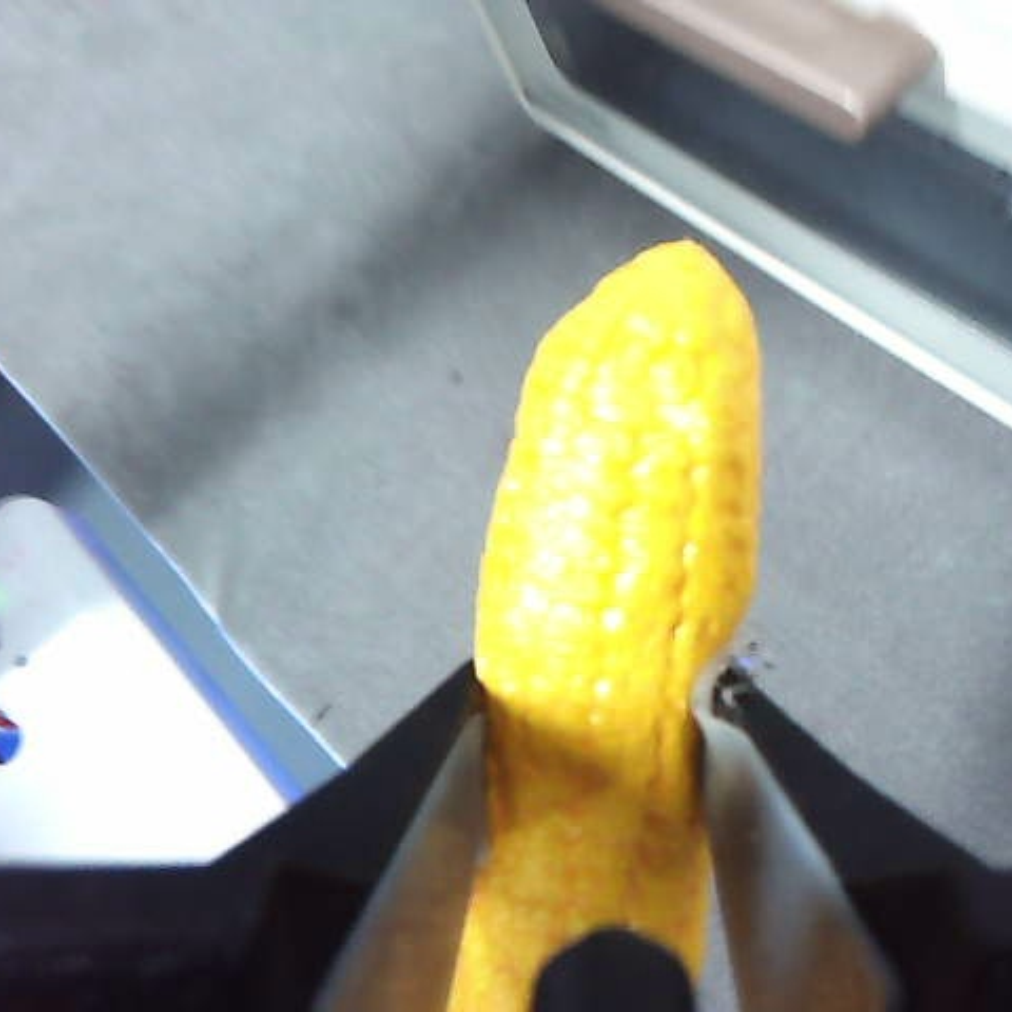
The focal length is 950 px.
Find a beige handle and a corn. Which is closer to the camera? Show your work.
Beige handle: pixel (831, 64), depth ≈ 20.9 cm
Corn: pixel (616, 574), depth ≈ 11.0 cm
Depths: 11.0 < 20.9
Closer: corn
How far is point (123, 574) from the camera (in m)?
0.46
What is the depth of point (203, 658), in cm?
43.6
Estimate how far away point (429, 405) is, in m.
0.44
